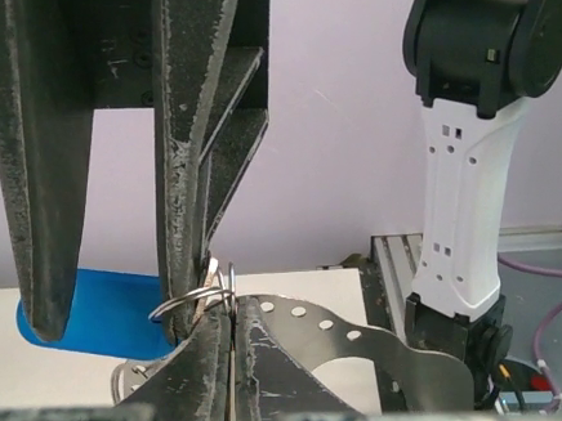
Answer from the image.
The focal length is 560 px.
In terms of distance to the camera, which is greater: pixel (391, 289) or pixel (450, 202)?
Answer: Pixel (391, 289).
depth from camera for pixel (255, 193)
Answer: 83.6 centimeters.
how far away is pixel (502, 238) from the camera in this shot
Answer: 84.3 centimeters.
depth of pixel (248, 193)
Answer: 83.6 centimeters.
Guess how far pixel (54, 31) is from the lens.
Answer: 13.1 centimeters.
